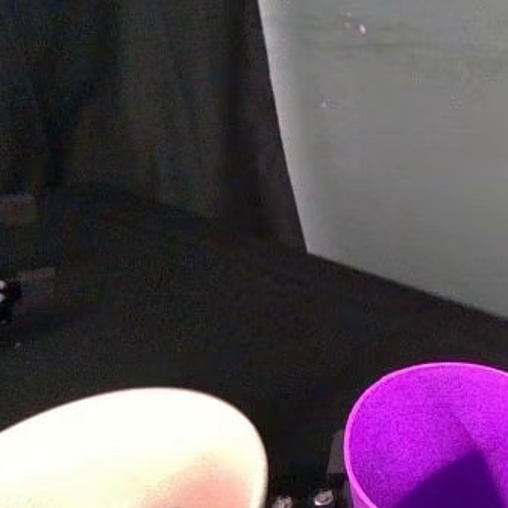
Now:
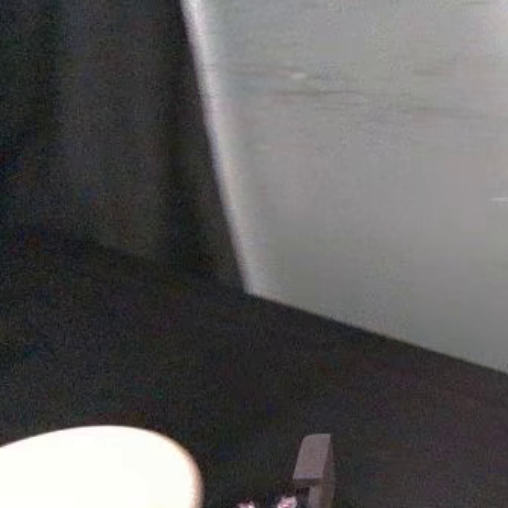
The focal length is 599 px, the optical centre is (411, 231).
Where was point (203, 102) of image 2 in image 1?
[265, 56]
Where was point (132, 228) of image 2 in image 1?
[192, 186]
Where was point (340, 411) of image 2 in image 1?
hidden
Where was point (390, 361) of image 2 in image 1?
[464, 330]
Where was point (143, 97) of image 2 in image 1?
[203, 51]
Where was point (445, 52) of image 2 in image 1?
out of view
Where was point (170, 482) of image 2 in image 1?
[234, 455]
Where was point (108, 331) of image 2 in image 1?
[167, 287]
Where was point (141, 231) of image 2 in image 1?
[201, 189]
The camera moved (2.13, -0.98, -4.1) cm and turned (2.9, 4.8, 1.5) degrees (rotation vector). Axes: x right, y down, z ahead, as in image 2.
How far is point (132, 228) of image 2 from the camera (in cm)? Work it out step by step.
Match in image 1: (192, 186)
Lens distortion: small
Without the rotation = (192, 186) rotated by (-2.9, -4.8, -1.5) degrees = (133, 222)
Parallax in y = 222 − 228 = -6 px, too small to triangulate
Estimated depth ≈ 92.3 cm
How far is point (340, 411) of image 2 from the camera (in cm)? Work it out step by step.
Match in image 1: hidden, so can't triangulate
Estimated depth ≈ 42.7 cm
